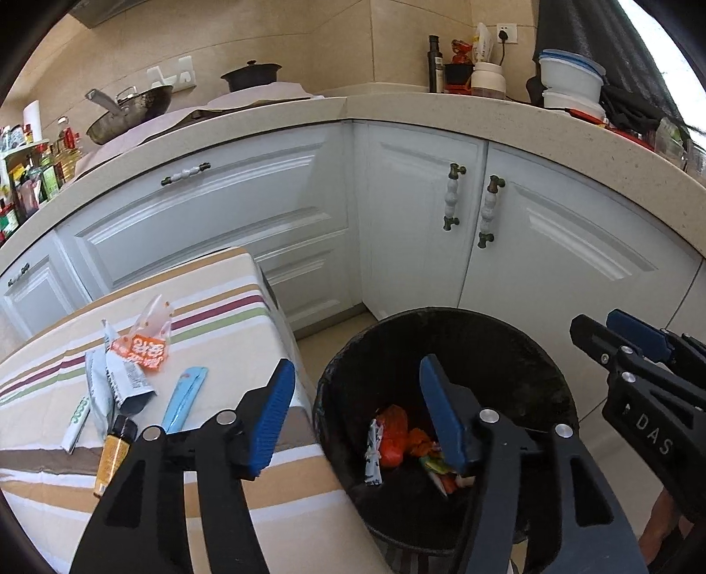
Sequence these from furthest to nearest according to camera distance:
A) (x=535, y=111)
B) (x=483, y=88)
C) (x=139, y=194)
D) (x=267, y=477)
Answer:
(x=483, y=88) → (x=139, y=194) → (x=535, y=111) → (x=267, y=477)

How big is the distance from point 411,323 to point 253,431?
0.862ft

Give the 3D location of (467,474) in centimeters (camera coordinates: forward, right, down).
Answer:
(6.1, 3.2, 5.1)

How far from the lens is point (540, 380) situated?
256 mm

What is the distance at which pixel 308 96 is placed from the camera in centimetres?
53.3

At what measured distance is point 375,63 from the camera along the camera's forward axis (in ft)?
1.821

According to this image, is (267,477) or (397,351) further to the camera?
(397,351)

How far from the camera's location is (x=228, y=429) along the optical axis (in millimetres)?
69

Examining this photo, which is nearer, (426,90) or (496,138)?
(496,138)

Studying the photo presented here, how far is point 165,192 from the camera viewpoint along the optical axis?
0.460 metres

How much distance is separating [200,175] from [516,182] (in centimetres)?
61.1

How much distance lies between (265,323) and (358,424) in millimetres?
190

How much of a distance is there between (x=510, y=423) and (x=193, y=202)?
0.665 m

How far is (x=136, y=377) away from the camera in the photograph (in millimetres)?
155

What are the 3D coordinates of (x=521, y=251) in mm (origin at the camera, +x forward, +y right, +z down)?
(345, 244, -68)

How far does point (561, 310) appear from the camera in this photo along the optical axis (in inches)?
12.15

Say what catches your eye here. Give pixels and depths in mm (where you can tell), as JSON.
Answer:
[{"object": "white-green stick", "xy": [77, 422]}, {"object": "light blue wrapper", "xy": [185, 398], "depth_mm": 154}, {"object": "small amber bottle", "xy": [114, 455]}, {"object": "spice rack", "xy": [27, 177]}, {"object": "wok", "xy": [133, 111]}, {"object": "black trash bin", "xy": [547, 380], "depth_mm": 246}]

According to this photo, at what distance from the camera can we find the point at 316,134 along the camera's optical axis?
0.565 m
